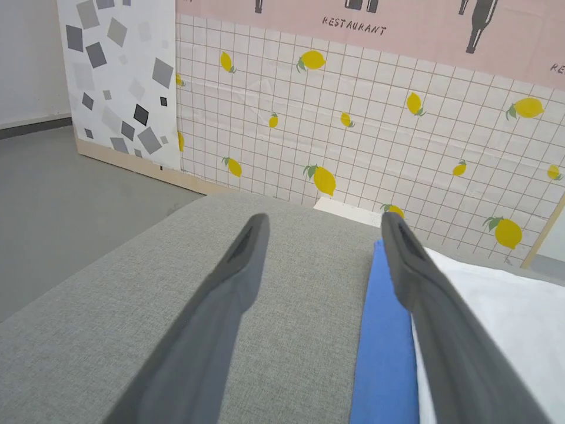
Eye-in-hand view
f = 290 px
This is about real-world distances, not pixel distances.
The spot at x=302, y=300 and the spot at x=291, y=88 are seventy-seven centimetres apart.
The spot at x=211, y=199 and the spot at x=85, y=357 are twenty-nine centimetres apart.
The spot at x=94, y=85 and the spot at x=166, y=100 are thirty-five centimetres apart.
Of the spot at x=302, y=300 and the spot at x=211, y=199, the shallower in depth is the spot at x=302, y=300.
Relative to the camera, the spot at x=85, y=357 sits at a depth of twenty-three centimetres.
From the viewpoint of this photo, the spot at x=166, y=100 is one hundred nine centimetres away.
